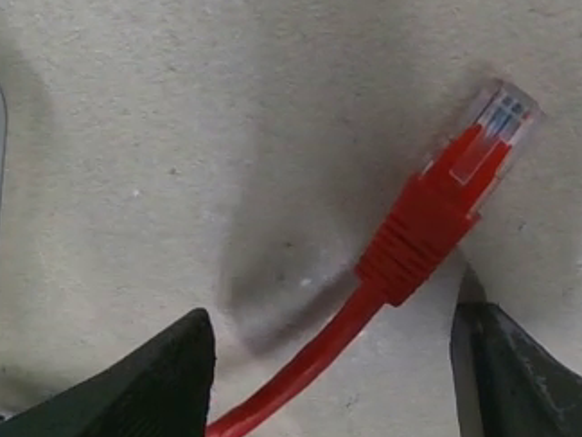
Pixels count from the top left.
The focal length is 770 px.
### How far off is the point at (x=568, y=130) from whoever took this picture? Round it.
13 cm.

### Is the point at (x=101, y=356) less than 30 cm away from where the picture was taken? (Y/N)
Y

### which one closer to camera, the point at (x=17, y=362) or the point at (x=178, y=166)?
The point at (x=178, y=166) is the nearer one.

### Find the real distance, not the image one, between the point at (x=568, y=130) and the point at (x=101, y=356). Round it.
~11 cm

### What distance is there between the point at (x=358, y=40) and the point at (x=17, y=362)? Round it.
About 10 cm, straight-line.

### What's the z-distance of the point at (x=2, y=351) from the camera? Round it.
Around 18 cm.

